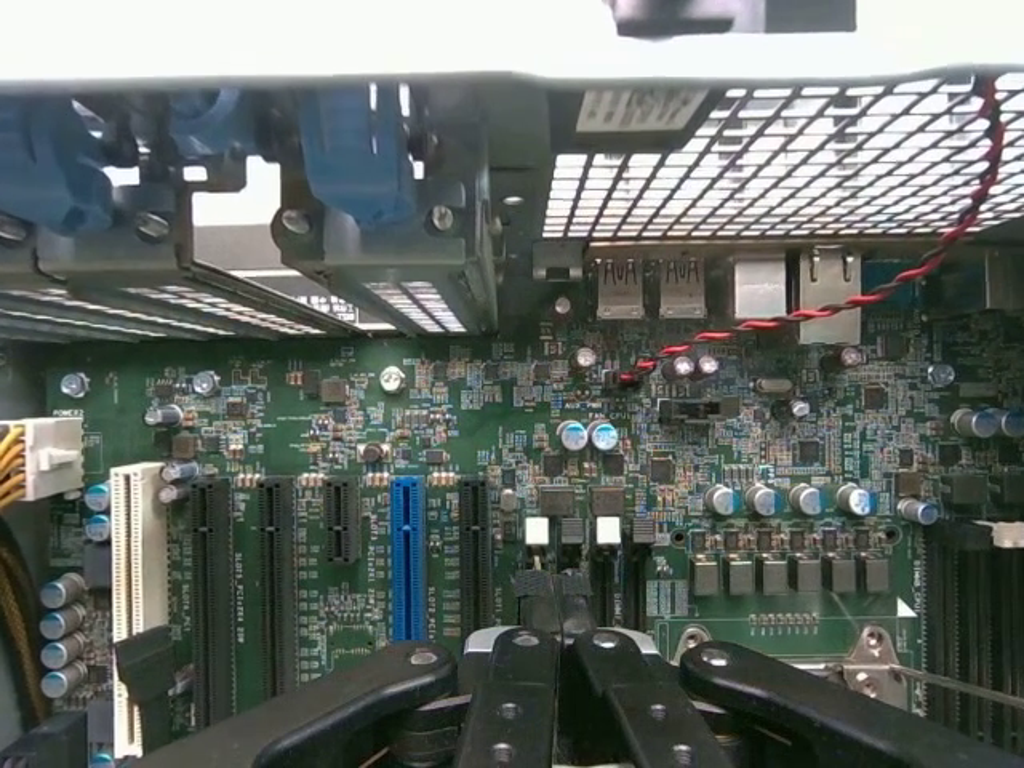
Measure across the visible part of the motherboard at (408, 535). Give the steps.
Real size ≈ 29.8 cm
Edge pixels: (52, 554), (995, 506)
Size in pixels = √((995 − 52)² + (554 − 506)²) = 944 px
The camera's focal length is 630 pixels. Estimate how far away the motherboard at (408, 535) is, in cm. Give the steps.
Depth = focal length × real size / size in pixels = 630 × 29.8 / 944 = 19.9 cm
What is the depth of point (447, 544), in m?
0.198
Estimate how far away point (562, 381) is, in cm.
19.8
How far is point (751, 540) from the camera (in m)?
0.196
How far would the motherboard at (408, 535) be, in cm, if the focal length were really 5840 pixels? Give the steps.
Depth = focal length × real size / size in pixels = 5840 × 29.8 / 944 = 184.4 cm
